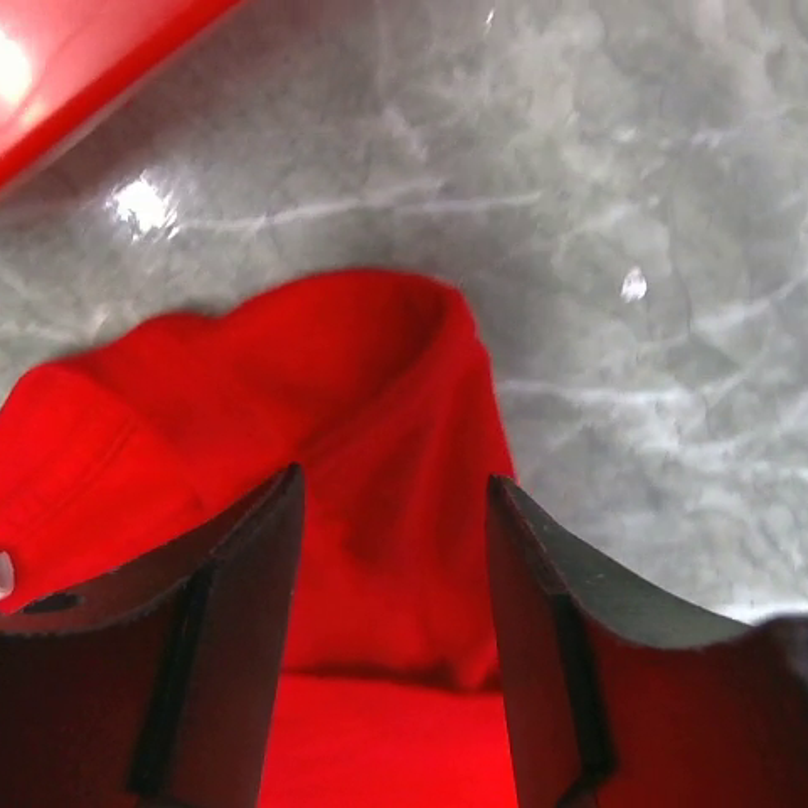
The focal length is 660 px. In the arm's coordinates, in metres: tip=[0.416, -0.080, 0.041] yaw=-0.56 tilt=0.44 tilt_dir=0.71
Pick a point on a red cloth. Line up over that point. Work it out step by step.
Red cloth: at (352, 374)
Going straight down, the gripper lands at: (386, 444)
Gap right in the image ≈ -0.007 m
Gap up in the image ≈ 0.019 m
Image right, in the arm's axes = (cos(yaw), sin(yaw)) = (cos(-0.56), sin(-0.56)) = (0.847, -0.531)
Image up, in the arm's axes = (-sin(yaw), cos(yaw)) = (0.531, 0.847)
Move = gap right × image right + gap up × image up = -0.007 × (0.847, -0.531) + 0.019 × (0.531, 0.847) = (0.004, 0.020) m
Goal = tip + move = (0.416, -0.080) + (0.004, 0.020) = (0.420, -0.060) m
Distance to move = √(0.004² + 0.020²) = 0.02040 m
Lined up before the move (within 0.02 m)? 0.02040 ≥ 0.02, so no
